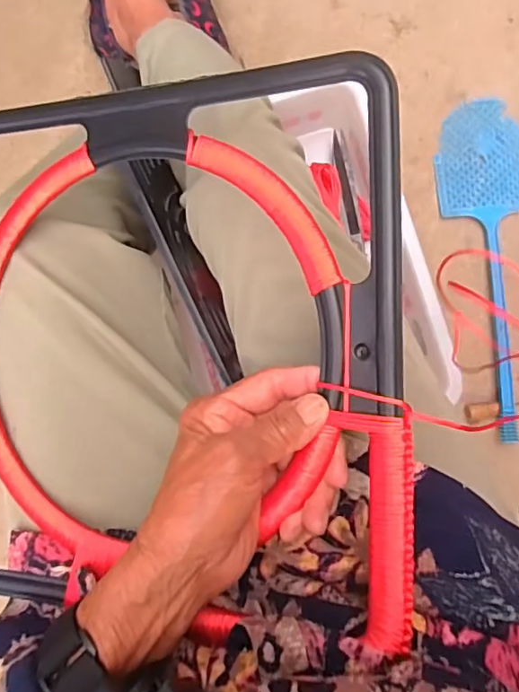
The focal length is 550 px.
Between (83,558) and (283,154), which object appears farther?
(283,154)

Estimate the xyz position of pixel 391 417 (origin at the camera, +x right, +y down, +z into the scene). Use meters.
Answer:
(0.069, 0.036, 0.286)

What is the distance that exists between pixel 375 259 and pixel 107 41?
52.8 cm

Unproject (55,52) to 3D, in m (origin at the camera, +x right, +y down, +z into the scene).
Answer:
(-0.282, -0.406, 0.724)

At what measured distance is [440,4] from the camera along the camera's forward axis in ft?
2.266

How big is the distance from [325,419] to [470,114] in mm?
576

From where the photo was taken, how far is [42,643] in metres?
0.273

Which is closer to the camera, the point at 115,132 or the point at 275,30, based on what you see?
the point at 115,132

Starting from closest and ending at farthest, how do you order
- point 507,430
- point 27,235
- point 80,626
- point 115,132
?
point 80,626 < point 115,132 < point 27,235 < point 507,430

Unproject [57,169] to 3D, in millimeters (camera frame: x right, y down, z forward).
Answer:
(-133, -117, 353)

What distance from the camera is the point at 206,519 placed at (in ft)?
0.862

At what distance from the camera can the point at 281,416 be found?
287 millimetres

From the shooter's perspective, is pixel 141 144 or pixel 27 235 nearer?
pixel 141 144

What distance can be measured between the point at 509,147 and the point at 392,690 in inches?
25.92

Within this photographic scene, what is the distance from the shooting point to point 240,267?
0.395 meters

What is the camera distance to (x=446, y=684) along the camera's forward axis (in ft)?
0.795

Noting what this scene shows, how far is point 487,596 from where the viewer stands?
1.071 ft

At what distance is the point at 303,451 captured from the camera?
1.002ft

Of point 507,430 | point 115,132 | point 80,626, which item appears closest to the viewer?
point 80,626

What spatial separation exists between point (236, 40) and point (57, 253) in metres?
0.476

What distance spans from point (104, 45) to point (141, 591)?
2.017ft

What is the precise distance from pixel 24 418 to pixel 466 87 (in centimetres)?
65.7

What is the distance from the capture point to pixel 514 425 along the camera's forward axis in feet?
2.249
